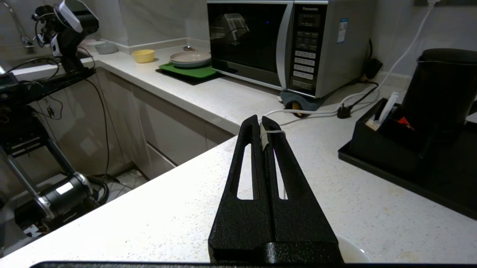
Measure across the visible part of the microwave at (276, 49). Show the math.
Real size ≈ 56.5 cm
Edge pixels: (210, 49), (367, 49)
Apparent size = 367 - 210 = 157 px
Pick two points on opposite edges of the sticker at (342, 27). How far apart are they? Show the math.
Real size ≈ 6.3 cm
Edge pixels: (340, 42), (344, 18)
Apparent size = √((344 - 340)² + (42 - 18)²) = 24 px
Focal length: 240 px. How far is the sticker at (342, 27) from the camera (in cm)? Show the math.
Depth = focal length · real size / apparent size = 240 · 6.3 / 24 = 63.0 cm
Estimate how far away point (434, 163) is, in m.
0.48
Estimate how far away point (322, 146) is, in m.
0.56
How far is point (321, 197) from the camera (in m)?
0.42
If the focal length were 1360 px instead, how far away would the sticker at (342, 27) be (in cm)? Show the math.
Depth = focal length · real size / apparent size = 1360 · 6.3 / 24 = 357.0 cm
